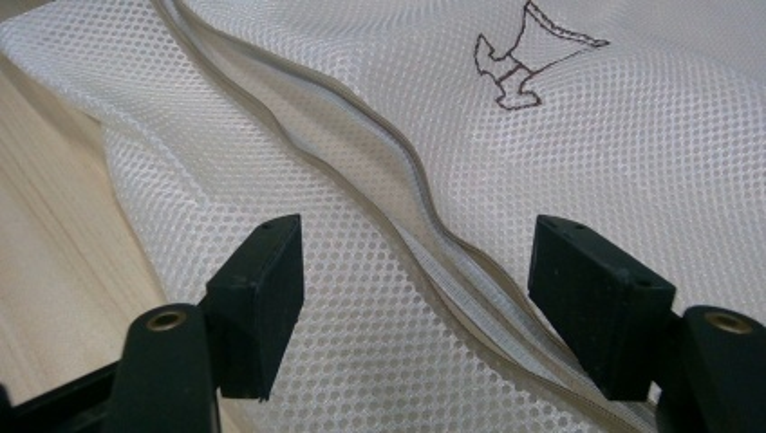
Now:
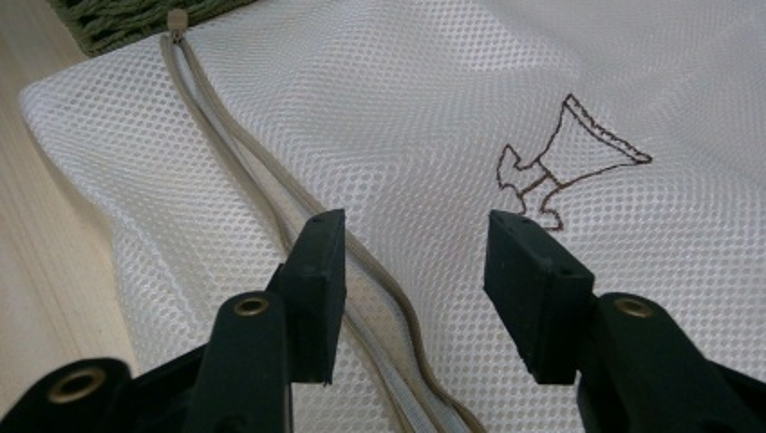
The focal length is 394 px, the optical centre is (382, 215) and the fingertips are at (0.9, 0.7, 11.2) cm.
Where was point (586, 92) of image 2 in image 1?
[542, 1]
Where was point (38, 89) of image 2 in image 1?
[14, 23]
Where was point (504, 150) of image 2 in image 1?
[479, 39]
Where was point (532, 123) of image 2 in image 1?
[499, 20]
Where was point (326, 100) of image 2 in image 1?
[301, 3]
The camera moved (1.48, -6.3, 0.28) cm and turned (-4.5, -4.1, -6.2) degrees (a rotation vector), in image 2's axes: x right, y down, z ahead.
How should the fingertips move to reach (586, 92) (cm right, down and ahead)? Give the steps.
In image 1: (542, 1)
Lens distortion: small
Without the rotation = (542, 1) rotated by (4.5, 4.1, 6.2) degrees = (611, -27)
Disparity in y = -27 - 92 = -119 px
Pixels from centre = -27 - 215 = -242 px
Depth = (focal length * move down - pixels from centre * move ahead) / disparity = (394 * (-6.3) - (-242) * 0.28) / (-119) = (-2482.2 - (-67.76)) / (-119) = -2414.44 / (-119) = 20.3 cm
Right of the camera = (x - centre x) * depth / focal length = (586 - 382) * 20.3 / 394 = 10.5 cm
Down from the camera = (y - centre y) * depth / focal length = (92 - 215) * 20.3 / 394 = -6.3 cm
From the fingertips = (right, down, depth) - fingertips = (10.5, -6.3, 20.3) - (0.9, 0.7, 11.2) = (9.6, -7.0, 9.1) cm
Between the fingers? no
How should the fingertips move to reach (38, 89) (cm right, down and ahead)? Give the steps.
In image 1: (14, 23)
Lens distortion: small
Without the rotation = (14, 23) rotated by (4.5, 4.1, 6.2) degrees = (72, -41)
Disparity in y = -41 - 89 = -130 px
Pixels from centre = -41 - 215 = -256 px
Depth = (focal length * move down - pixels from centre * move ahead) / disparity = (394 * (-6.3) - (-256) * 0.28) / (-130) = (-2482.2 - (-71.68)) / (-130) = -2410.52 / (-130) = 18.5 cm
Right of the camera ~ -16.3 cm
Down from the camera ~ -6.0 cm
From the fingertips = (right, down, depth) - fingertips = (-16.3, -6.0, 18.5) - (0.9, 0.7, 11.2) = (-17.2, -6.7, 7.3) cm
Between the fingers? no
